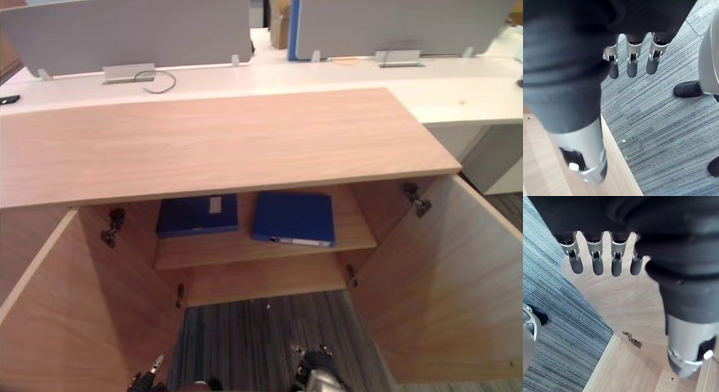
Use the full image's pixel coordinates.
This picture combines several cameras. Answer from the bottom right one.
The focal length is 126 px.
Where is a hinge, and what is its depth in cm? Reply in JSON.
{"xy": [631, 340], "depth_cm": 54.8}
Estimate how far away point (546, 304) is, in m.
0.556
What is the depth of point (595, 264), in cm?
17.2
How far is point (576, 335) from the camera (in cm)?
60.1
